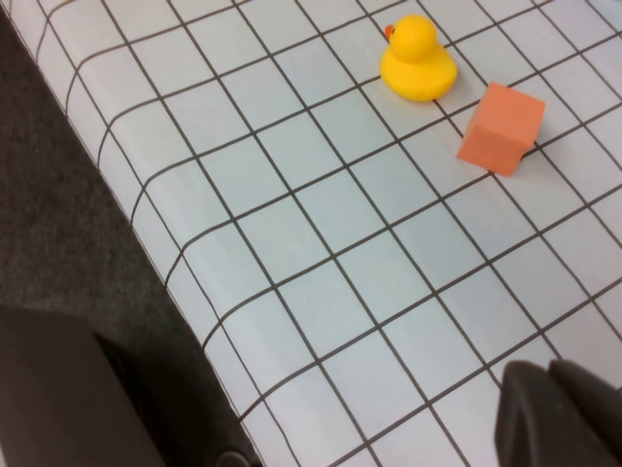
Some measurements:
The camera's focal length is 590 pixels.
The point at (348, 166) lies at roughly 38 cm from the camera.
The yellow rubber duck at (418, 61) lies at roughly 38 cm from the camera.
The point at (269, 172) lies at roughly 37 cm from the camera.
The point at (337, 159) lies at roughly 38 cm from the camera.
